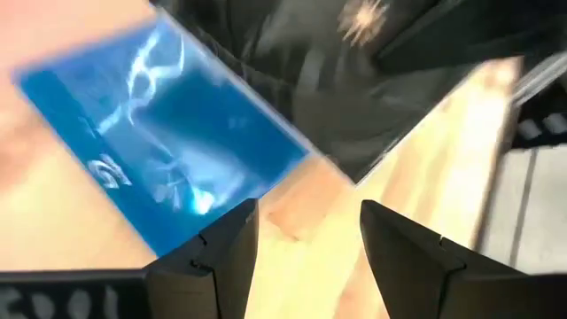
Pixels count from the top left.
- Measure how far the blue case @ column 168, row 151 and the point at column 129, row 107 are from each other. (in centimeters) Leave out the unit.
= 4.0
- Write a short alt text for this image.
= Dark gripper fingers above a wooden surface holding a glossy blue item and a black item.
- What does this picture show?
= It shows a blurry view of a shiny blue rectangular item and a dark item on a light wooden surface, with your two dark gripper fingers at the bottom.
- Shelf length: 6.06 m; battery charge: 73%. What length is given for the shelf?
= The shelf's length is given as 6.06 m.
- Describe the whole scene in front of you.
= A glossy, flat blue item lies on a light wooden surface, next to a black item with a pale gold starburst-like mark. Your two dark gripper fingers reach in from the bottom edge. The picture is blurry, and a pale grey area is visible at the right.
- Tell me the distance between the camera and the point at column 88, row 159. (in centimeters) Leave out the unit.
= 18.3
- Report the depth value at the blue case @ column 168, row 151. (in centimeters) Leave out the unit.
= 20.6
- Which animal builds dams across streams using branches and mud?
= The beaver
